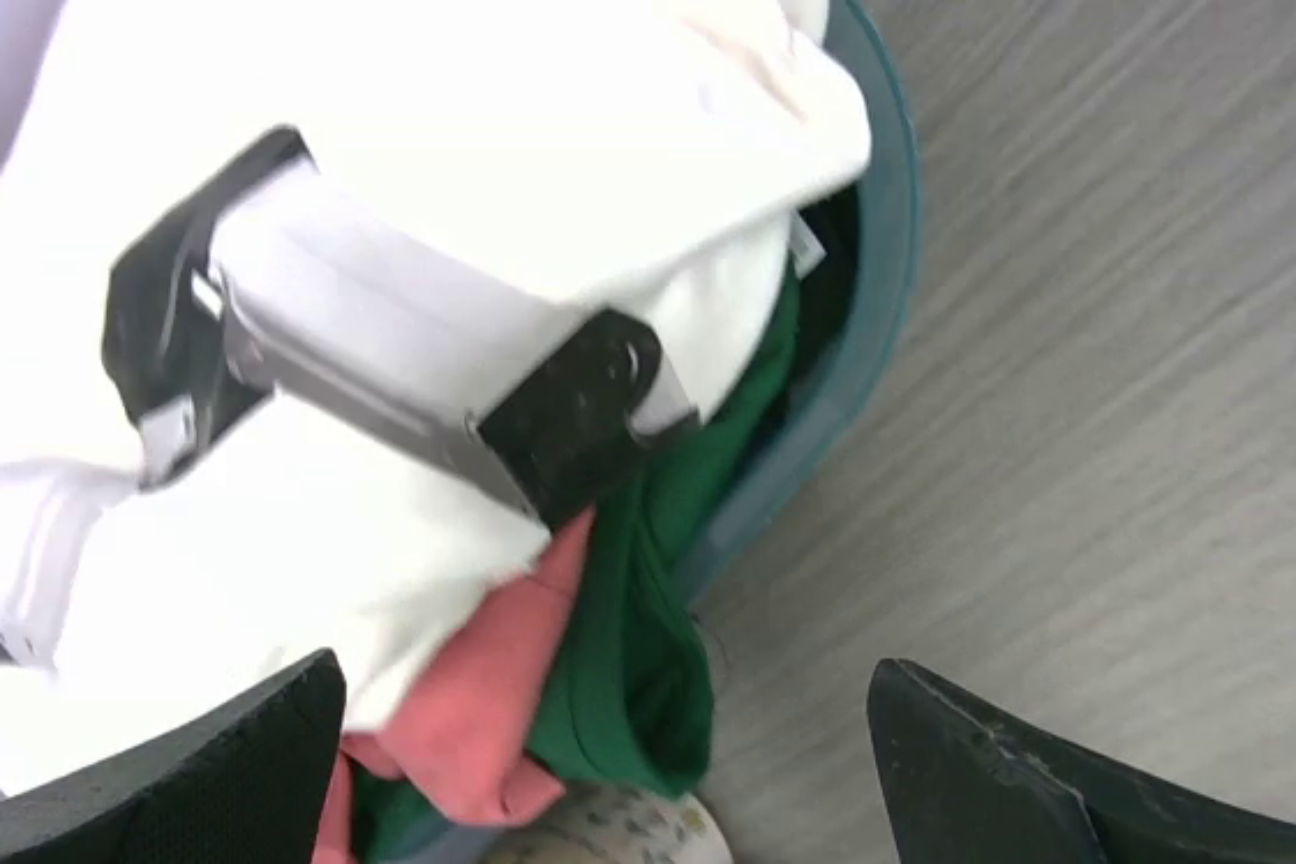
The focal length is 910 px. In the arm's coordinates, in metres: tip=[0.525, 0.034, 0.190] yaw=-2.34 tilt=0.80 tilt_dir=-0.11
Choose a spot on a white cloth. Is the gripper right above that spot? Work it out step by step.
White cloth: pixel (599, 151)
Where the gripper would land: (903, 493)
Error right in the image ≈ -0.030 m
Error up in the image ≈ 0.087 m
Image right, in the arm's axes = (cos(yaw), sin(yaw)) = (cos(-2.34), sin(-2.34)) = (-0.696, -0.718)
Image up, in the arm's axes = (-sin(yaw), cos(yaw)) = (0.718, -0.696)
Move = error right * image right + error up * image up = -0.030 * (-0.696, -0.718) + 0.087 * (0.718, -0.696) = (0.083, -0.039) m
New position = tip + move = (0.525, 0.034) + (0.083, -0.039) = (0.608, -0.005) m
Length of the move = sqrt(0.083^2 + (-0.039)^2) = 0.092 m
Lined up (within 0.02 m)? 0.092 >= 0.02, so no
